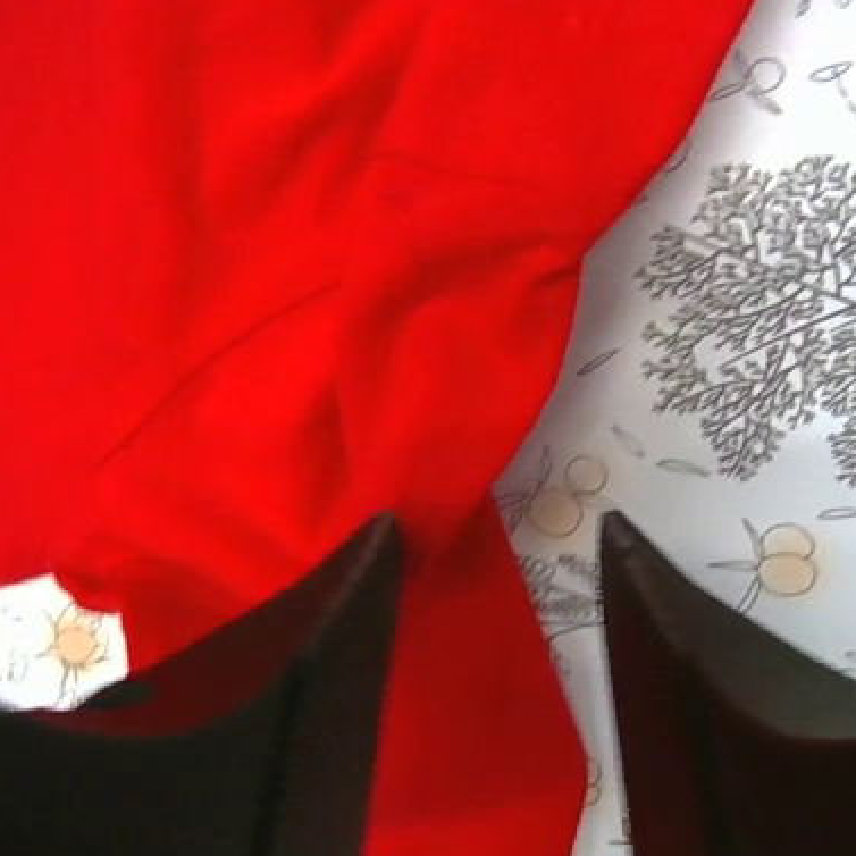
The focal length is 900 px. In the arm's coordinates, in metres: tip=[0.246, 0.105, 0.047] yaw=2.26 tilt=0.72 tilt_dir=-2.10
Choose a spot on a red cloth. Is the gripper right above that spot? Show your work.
Red cloth: at (198, 182)
Going straight down, the gripper lands at: (552, 475)
Error right in the image ≈ -0.075 m
Error up in the image ≈ 0.060 m
Image right, in the arm's axes = (cos(yaw), sin(yaw)) = (cos(2.26), sin(2.26)) = (-0.636, 0.772)
Image up, in the arm's axes = (-sin(yaw), cos(yaw)) = (-0.772, -0.636)
Move = error right × image right + error up × image up = -0.075 × (-0.636, 0.772) + 0.060 × (-0.772, -0.636) = (0.001, -0.096) m
New position = tip + move = (0.246, 0.105) + (0.001, -0.096) = (0.247, 0.009) m
Length of the move = √(0.001² + (-0.096)²) = 0.096 m
Lined up (within 0.02 m)? 0.096 ≥ 0.02, so no
